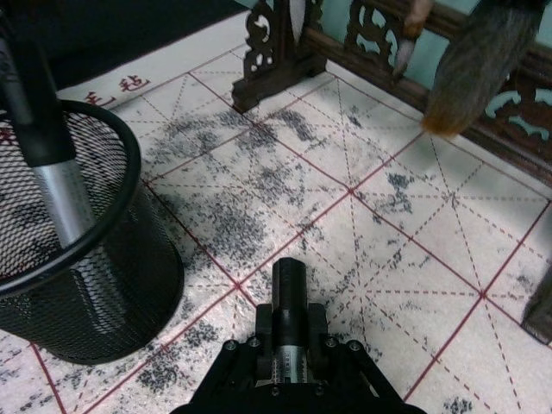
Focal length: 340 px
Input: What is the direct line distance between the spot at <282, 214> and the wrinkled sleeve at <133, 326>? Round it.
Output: Not visible.
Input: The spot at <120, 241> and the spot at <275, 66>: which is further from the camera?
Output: The spot at <275, 66>.
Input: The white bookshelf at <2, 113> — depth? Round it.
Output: Not in frame.
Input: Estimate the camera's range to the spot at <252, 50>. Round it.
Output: Around 26 cm.
